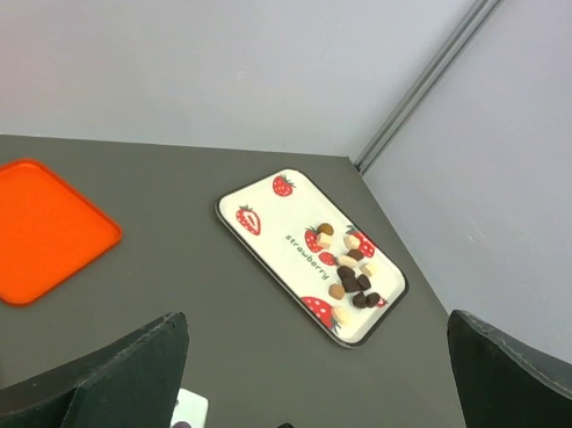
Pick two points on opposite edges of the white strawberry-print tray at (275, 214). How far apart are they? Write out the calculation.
True size ~ 35.3 cm
Edges: (248, 186), (381, 319)
Apparent size = sqrt((381 - 248)**2 + (319 - 186)**2) = 188 px
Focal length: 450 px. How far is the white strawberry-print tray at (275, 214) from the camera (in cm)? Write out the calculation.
Distance from the camera = focal length * true size / apparent size = 450 * 35.3 / 188 = 84.5 cm
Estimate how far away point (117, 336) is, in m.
0.575
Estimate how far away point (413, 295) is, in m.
0.923
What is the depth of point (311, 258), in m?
0.836
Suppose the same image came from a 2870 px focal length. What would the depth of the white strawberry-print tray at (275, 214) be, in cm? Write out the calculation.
Distance from the camera = focal length * true size / apparent size = 2870 * 35.3 / 188 = 538.9 cm
